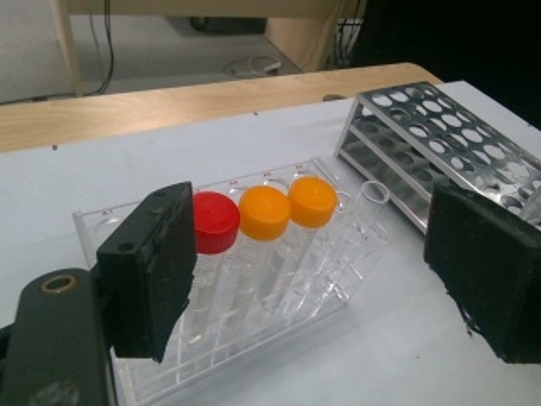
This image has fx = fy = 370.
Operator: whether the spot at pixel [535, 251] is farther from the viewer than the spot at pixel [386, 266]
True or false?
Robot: False.
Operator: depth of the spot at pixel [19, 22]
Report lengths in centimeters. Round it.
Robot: 189
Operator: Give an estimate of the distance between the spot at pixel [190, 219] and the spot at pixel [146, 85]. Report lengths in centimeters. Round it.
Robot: 175
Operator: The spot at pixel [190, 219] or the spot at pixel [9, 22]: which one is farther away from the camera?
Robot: spot at pixel [9, 22]
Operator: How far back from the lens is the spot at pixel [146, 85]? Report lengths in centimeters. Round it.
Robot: 167
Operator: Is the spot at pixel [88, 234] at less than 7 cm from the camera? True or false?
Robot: False.
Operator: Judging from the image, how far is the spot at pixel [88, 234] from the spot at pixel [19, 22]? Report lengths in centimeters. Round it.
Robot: 229
